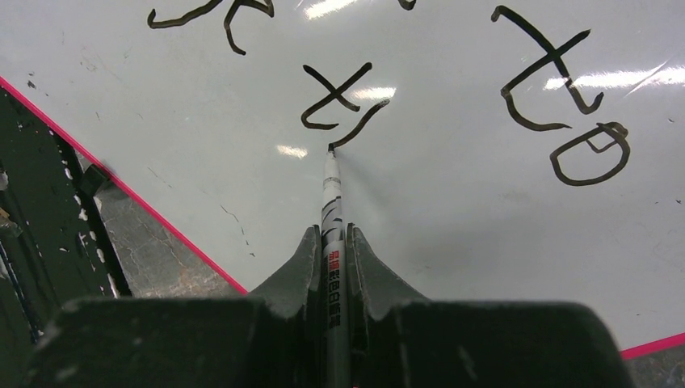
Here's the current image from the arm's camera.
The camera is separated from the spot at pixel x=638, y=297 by 17.9 centimetres.
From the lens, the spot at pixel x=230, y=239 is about 24.2 centimetres away.
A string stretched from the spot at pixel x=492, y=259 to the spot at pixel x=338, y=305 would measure 13.4 centimetres.
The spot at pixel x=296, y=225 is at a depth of 22.0 centimetres.
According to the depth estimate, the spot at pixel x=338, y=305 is 8.9 centimetres from the camera.
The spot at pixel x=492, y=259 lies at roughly 19.3 centimetres from the camera.
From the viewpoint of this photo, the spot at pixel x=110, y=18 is 19.1 centimetres away.
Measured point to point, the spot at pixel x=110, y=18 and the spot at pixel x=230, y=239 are 14.7 centimetres apart.
